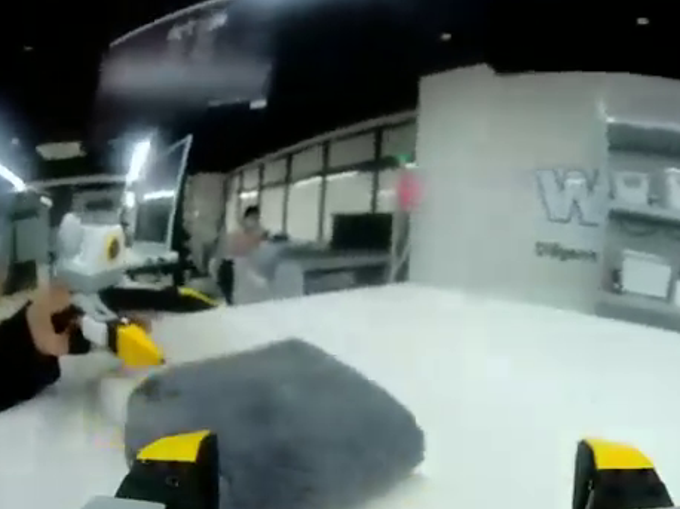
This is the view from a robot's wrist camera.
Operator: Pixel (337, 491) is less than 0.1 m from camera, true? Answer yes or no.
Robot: no
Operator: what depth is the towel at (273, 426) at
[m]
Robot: 0.17 m
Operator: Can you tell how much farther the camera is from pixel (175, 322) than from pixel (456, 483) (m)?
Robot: 0.41 m
